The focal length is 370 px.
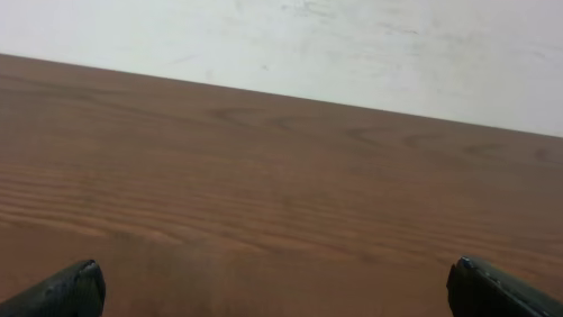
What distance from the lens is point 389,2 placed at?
0.540m

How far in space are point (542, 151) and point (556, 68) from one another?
0.470ft

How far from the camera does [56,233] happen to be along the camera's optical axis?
0.299 meters

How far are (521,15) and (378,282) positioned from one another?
1.651 ft

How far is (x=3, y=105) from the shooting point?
1.434 feet

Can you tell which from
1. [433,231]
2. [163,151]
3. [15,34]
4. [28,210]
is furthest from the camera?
[15,34]

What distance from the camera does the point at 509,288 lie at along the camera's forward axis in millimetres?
78

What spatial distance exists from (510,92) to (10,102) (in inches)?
30.09

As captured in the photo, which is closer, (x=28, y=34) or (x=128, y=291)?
(x=128, y=291)

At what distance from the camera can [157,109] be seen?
496mm

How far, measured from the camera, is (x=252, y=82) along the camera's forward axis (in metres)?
0.596

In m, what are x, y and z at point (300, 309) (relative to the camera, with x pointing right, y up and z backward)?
(0.014, -0.116, -0.283)

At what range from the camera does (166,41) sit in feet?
1.810

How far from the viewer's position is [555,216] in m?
0.462

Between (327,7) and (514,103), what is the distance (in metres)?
0.385

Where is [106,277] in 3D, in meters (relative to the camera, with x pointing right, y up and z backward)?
(-0.132, -0.089, -0.275)

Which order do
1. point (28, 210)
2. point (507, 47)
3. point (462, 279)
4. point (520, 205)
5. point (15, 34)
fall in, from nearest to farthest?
1. point (462, 279)
2. point (28, 210)
3. point (520, 205)
4. point (15, 34)
5. point (507, 47)

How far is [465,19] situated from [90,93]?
0.568m

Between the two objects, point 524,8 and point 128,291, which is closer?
point 128,291

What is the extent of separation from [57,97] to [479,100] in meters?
0.666

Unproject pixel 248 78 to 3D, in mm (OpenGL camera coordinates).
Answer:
(-53, 131, -592)

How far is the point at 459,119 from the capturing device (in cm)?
65.7

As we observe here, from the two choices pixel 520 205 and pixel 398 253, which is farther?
pixel 520 205
